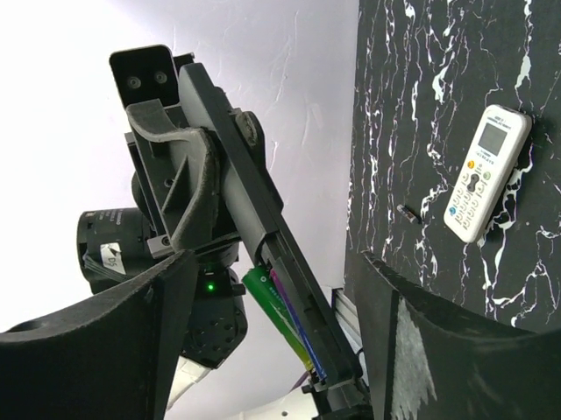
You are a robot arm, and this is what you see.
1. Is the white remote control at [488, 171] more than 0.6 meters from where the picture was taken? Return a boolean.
false
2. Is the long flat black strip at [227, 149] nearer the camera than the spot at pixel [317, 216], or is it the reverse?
the long flat black strip at [227, 149]
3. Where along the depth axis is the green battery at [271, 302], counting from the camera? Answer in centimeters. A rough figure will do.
14 centimeters
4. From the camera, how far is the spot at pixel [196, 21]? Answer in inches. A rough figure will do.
25 inches
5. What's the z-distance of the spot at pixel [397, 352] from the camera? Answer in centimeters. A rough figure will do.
9 centimeters
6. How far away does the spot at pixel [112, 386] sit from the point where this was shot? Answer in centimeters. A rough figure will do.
8 centimeters
